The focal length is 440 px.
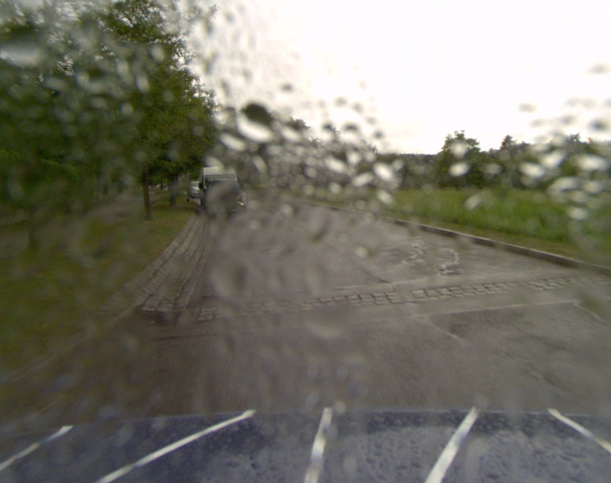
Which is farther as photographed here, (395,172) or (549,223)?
(395,172)

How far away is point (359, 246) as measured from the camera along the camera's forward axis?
10302mm

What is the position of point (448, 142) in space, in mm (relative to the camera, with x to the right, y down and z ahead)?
(16181, -11044, 47030)

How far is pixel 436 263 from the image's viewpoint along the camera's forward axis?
7.96 metres

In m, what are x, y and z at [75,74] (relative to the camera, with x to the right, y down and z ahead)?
(-3.25, -2.39, 6.17)

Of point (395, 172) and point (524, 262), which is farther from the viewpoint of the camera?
point (395, 172)

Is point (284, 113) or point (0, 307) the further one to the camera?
point (284, 113)

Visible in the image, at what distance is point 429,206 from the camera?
53.8ft

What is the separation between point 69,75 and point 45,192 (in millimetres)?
12783

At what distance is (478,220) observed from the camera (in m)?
12.5

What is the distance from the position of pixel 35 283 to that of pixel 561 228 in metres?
9.77

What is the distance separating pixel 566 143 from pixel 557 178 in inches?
259

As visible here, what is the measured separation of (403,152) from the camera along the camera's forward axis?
46202mm

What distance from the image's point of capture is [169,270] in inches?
330

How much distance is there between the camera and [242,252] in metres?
10.7

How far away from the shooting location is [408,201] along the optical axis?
19.3 metres

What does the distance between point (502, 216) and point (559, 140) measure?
4120cm

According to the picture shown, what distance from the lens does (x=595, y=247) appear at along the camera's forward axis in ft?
25.9

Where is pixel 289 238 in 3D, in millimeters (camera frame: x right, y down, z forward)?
(-397, -117, 12488)

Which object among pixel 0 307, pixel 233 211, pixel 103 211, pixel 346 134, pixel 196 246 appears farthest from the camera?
pixel 346 134

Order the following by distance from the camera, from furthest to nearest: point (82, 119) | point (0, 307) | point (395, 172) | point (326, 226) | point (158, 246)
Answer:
point (395, 172), point (326, 226), point (158, 246), point (82, 119), point (0, 307)

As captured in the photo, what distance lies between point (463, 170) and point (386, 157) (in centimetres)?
825

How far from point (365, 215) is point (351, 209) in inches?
117
